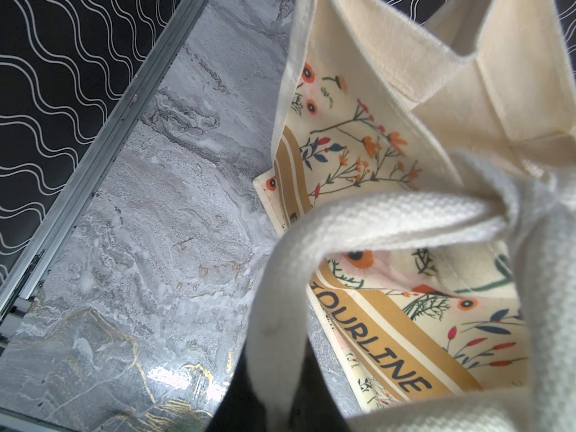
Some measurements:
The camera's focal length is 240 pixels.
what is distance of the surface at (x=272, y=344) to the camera about 3in
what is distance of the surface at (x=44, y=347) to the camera about 11in
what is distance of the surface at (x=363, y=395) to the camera about 14in
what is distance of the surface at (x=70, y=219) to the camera about 13in
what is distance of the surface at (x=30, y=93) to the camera about 10in
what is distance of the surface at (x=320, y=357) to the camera about 14in
